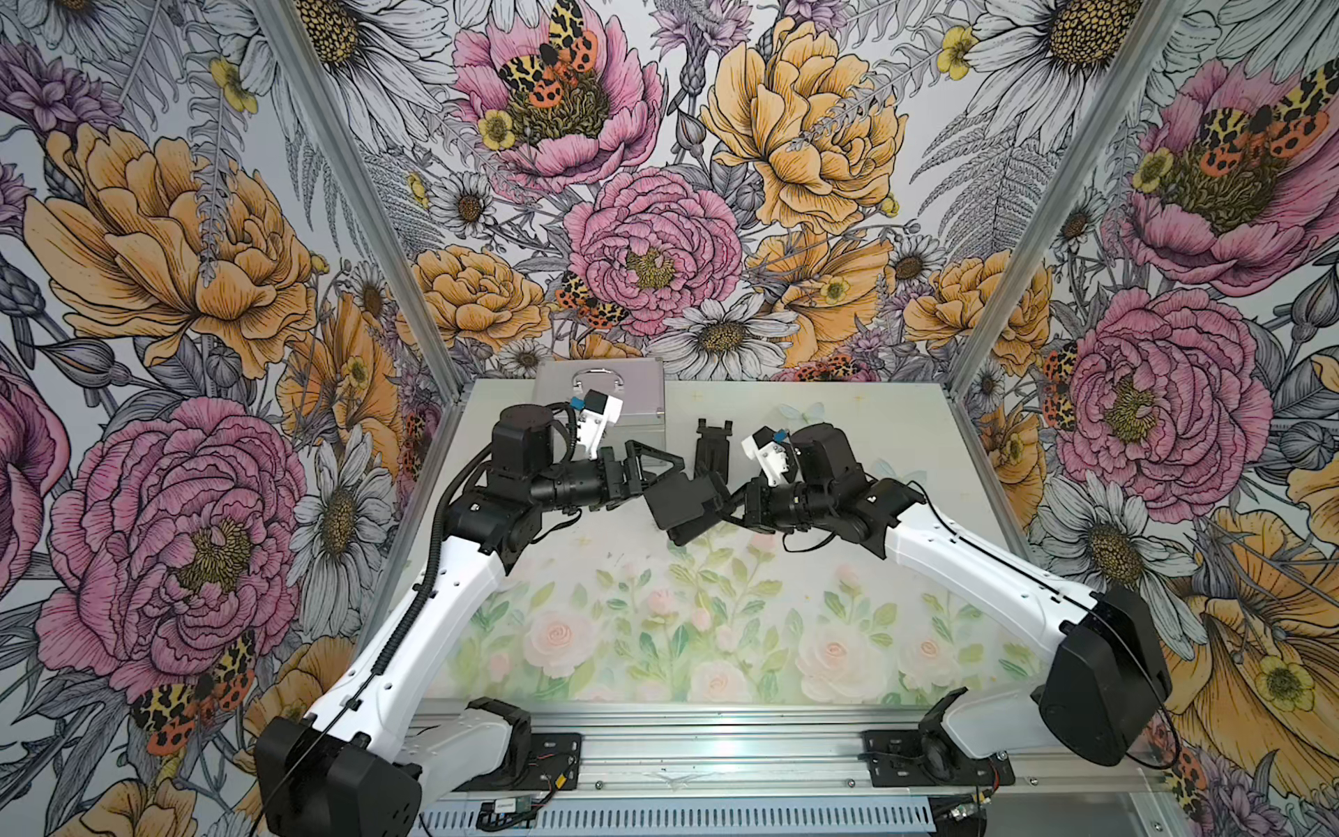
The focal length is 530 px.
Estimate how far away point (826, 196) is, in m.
0.941
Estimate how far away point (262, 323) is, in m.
0.709
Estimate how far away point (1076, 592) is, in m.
0.459
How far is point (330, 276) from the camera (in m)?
0.847
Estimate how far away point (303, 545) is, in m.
0.785
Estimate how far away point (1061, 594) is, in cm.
46.0
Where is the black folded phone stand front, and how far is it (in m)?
(713, 451), 1.029 m
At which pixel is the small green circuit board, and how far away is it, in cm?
(518, 808), 71.5 cm
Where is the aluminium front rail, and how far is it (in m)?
(452, 743), 0.550 m
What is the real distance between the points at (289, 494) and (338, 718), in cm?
48.7
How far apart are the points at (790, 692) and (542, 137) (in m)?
0.970
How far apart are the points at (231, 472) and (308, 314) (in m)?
0.265
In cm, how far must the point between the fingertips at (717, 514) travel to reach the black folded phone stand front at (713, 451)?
25.7
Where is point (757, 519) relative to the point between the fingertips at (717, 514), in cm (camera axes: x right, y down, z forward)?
4.4, -0.8, -10.1
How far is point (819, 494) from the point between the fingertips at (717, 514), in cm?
17.4
